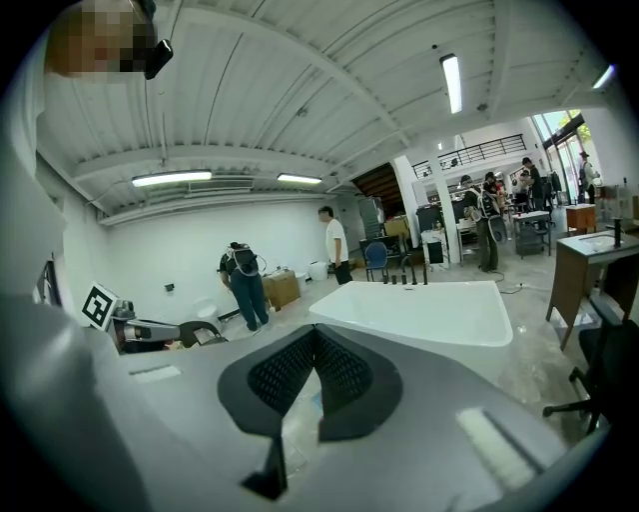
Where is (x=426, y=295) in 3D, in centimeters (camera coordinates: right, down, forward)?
(87.6, 34.4, 101.6)

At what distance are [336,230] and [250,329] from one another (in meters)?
2.187

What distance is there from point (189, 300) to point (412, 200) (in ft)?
19.735

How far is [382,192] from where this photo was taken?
456.6 cm

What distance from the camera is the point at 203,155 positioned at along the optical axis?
5.181 feet

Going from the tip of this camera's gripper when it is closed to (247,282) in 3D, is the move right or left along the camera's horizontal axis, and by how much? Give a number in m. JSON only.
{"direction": "left", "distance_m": 1.047}

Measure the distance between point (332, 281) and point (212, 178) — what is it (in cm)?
364.0

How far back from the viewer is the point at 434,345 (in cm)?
58.3

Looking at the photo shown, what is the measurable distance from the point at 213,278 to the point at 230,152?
254.4 cm

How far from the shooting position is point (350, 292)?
1551mm

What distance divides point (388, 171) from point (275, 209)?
3.403 meters

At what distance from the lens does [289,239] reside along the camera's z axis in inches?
169.42

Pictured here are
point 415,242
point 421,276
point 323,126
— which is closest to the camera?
point 323,126

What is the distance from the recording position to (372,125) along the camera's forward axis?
209.1cm

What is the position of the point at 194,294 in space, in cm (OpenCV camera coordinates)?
(-258.4, 90.2, 264.2)

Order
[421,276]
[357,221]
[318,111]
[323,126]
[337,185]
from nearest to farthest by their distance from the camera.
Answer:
[318,111]
[323,126]
[421,276]
[337,185]
[357,221]

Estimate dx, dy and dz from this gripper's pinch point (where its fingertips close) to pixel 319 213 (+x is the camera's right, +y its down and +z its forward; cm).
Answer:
(5.6, -69.2, 235.6)

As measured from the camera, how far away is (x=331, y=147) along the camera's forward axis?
8.714ft

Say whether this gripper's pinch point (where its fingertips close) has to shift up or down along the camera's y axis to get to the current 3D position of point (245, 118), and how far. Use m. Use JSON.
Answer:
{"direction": "up", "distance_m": 1.732}

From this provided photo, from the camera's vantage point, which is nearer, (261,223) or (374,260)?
(374,260)

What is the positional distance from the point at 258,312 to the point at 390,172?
187.10 inches

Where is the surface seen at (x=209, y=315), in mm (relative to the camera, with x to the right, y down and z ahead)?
(-1965, 1168, 2328)

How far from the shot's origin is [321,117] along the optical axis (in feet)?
5.794

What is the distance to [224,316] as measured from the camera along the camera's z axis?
296.4 cm

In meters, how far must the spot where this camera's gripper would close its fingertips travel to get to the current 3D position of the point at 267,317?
2.713

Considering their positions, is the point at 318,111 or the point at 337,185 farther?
the point at 337,185

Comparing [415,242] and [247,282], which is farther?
[415,242]
